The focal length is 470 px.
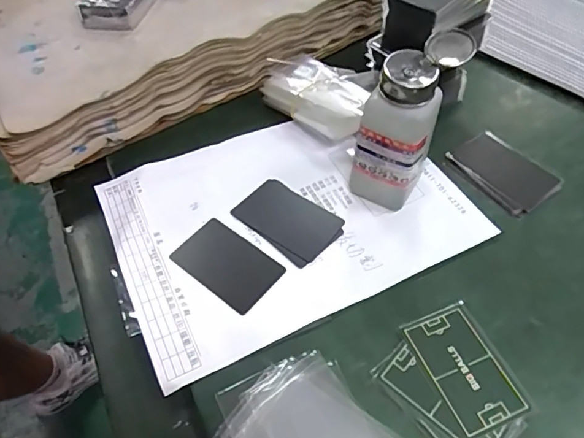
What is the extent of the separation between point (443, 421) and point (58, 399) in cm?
99.0

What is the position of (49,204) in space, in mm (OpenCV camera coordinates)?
(-751, -45, 1454)

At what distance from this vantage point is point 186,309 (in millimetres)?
360

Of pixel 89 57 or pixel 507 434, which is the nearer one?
pixel 507 434

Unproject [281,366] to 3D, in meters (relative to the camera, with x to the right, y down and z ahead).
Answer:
(-0.007, 0.103, 0.330)

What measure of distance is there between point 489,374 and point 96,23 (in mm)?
481

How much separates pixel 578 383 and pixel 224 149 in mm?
346

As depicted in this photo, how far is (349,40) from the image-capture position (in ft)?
1.84

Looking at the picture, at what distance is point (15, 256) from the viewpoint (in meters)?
1.32

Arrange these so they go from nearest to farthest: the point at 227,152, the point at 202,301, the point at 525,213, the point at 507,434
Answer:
the point at 507,434 < the point at 202,301 < the point at 525,213 < the point at 227,152

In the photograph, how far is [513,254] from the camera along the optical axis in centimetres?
38.8

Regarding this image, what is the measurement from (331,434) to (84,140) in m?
0.34

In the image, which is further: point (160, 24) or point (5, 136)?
point (160, 24)

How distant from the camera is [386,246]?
0.40 metres

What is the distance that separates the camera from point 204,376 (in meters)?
0.33

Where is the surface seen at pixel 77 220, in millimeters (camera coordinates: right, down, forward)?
(-199, 1, 435)

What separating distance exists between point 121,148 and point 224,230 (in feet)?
0.49

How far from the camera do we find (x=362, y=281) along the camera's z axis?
375 mm

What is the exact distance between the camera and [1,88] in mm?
426

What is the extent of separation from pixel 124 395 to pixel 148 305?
0.07 m

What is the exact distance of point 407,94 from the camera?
1.109ft

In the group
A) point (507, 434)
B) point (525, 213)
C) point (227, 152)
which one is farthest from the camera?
point (227, 152)

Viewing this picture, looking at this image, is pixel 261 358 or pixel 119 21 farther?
pixel 119 21
